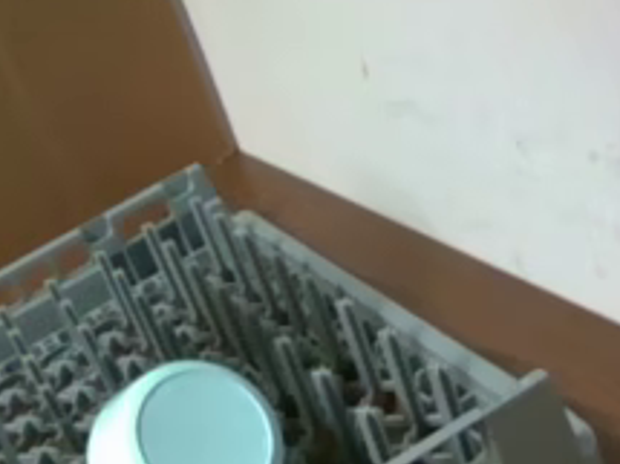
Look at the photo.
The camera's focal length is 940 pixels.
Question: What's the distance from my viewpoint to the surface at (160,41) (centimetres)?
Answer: 108.8 centimetres

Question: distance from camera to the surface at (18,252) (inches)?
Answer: 42.1 inches

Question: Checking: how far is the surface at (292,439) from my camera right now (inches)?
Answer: 27.7 inches

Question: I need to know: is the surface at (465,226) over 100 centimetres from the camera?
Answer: no

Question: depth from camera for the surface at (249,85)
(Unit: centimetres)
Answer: 108.1 centimetres

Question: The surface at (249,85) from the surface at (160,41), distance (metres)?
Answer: 0.119 metres

